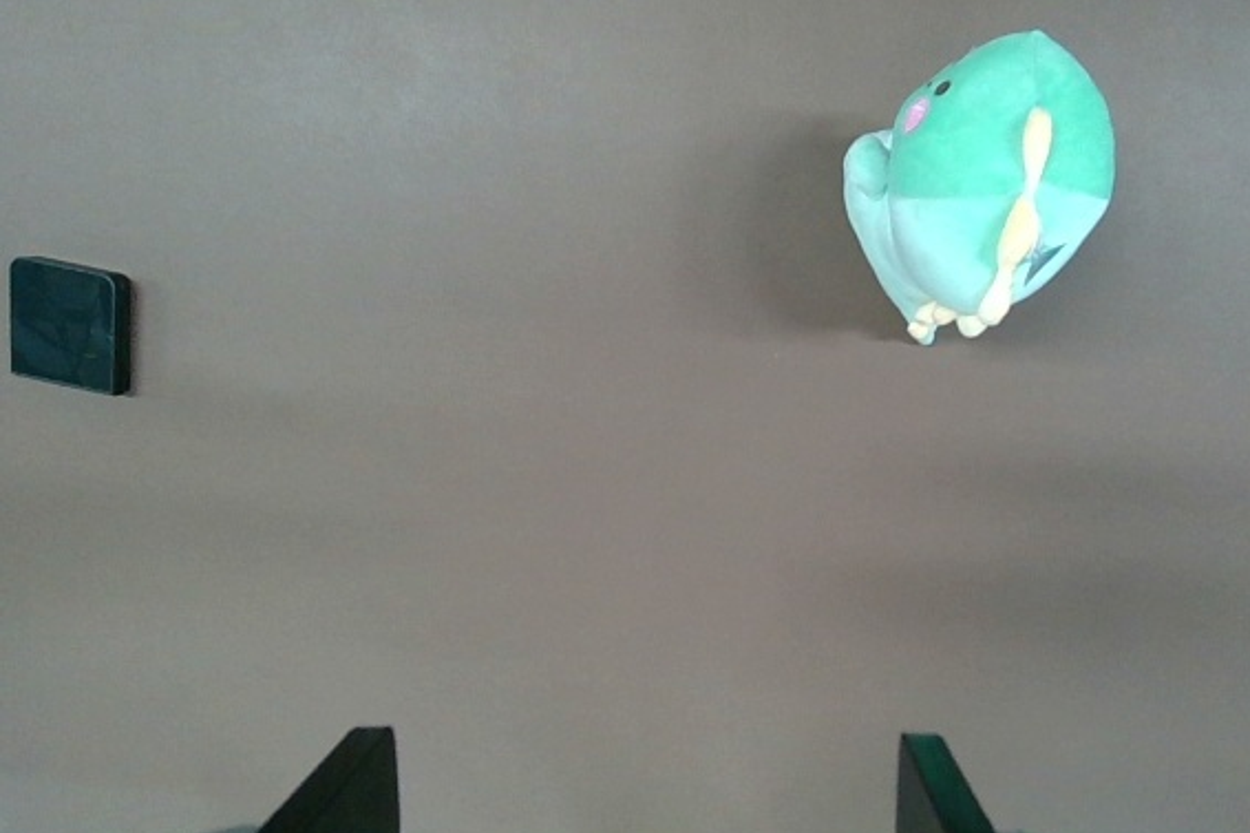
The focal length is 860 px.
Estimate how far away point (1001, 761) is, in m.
0.640
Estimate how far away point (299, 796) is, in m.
0.125
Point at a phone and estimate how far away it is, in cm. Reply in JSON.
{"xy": [71, 323], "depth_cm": 57.6}
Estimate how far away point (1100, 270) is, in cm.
55.4
